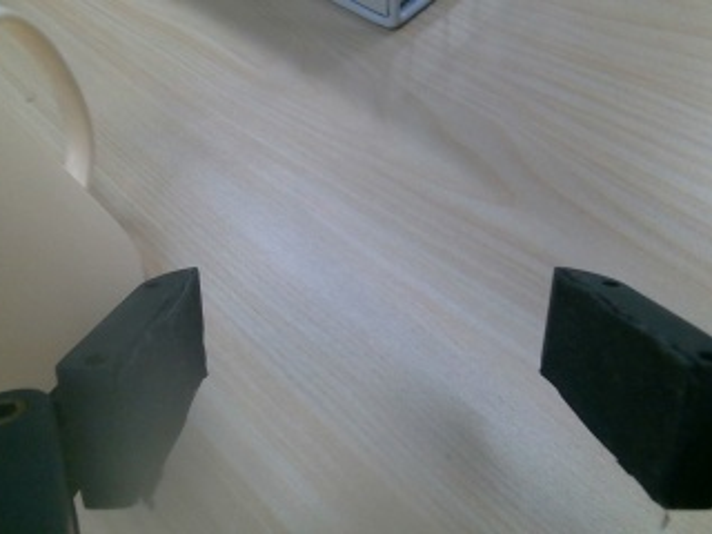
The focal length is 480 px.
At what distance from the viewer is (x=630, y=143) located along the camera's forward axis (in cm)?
19.3

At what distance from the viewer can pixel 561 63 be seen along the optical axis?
213 millimetres

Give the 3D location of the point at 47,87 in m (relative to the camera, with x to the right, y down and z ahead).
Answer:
(-0.149, -0.086, 0.223)

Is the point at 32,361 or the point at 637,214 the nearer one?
the point at 32,361

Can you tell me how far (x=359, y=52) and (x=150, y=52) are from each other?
4.03 inches

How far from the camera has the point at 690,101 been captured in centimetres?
20.1

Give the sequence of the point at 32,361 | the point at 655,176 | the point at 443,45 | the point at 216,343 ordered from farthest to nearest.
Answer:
1. the point at 443,45
2. the point at 655,176
3. the point at 216,343
4. the point at 32,361

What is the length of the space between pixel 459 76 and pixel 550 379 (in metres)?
0.154

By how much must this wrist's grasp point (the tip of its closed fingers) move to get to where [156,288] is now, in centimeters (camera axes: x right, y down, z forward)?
(-4.0, -0.5, -2.5)

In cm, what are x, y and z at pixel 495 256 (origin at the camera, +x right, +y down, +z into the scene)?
(4.9, -0.4, 17.3)

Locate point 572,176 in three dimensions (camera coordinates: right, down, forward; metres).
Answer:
(0.082, -0.034, 0.187)

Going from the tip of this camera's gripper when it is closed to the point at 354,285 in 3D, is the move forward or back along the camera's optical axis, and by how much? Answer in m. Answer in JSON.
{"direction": "forward", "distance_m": 0.058}

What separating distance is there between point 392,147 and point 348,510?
13.3cm

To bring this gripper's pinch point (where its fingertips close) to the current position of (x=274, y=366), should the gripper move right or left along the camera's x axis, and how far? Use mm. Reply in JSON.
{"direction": "left", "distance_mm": 30}

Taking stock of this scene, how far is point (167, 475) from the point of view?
145mm

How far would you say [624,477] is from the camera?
0.462 feet

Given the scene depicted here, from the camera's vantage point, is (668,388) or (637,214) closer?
(668,388)

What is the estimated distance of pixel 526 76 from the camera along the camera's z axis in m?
0.210

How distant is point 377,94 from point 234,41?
0.258 feet

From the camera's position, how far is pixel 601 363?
0.085 m

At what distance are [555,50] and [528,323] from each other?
0.130 metres

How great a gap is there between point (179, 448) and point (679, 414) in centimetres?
13.3

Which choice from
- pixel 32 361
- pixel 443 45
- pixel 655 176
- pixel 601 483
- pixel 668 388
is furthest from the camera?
pixel 443 45

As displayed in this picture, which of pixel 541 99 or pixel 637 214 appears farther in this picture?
pixel 541 99

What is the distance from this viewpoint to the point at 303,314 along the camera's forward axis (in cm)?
16.6

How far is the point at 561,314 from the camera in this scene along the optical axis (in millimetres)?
95

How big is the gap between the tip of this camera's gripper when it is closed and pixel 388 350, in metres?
0.051
